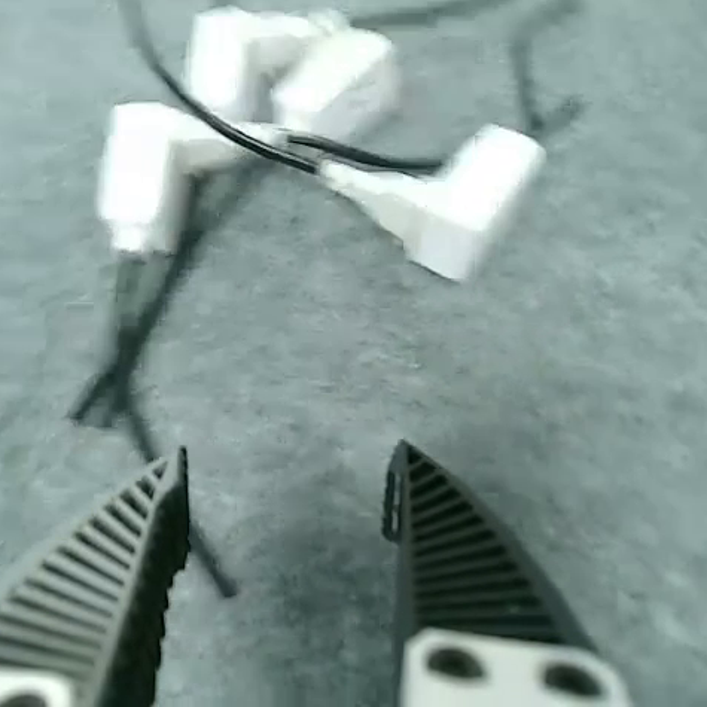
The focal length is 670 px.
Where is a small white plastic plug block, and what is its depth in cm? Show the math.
Location: (474, 200)
Endpoints: (433, 270), (511, 131)
Apparent size = sqrt((511 - 433)^2 + (270 - 131)^2) = 159 px
Real size: about 5.3 cm
Distance from the camera = focal length * real size / apparent size = 670 * 5.3 / 159 = 22.3 cm
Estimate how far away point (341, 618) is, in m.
0.17
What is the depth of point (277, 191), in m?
0.26
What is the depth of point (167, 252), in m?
0.25
